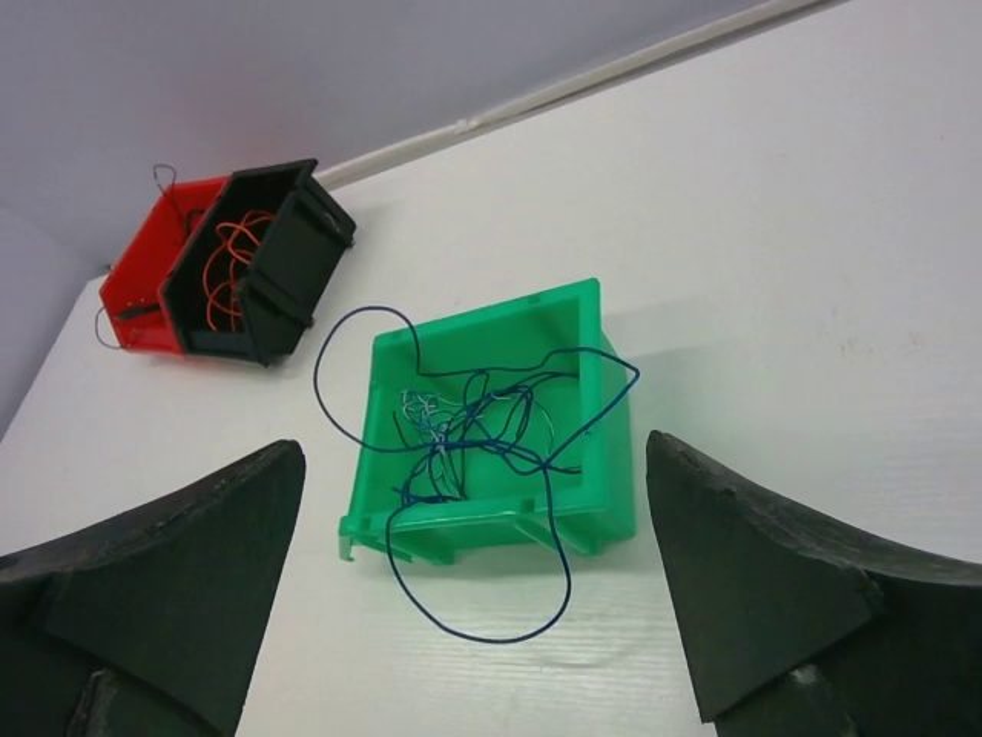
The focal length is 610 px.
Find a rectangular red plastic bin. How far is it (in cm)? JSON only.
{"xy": [131, 292], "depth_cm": 61.8}
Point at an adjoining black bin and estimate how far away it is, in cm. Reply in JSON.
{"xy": [281, 284], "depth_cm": 50.9}
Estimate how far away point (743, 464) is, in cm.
30.5
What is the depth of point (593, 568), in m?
0.315
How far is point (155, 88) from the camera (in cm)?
61.0
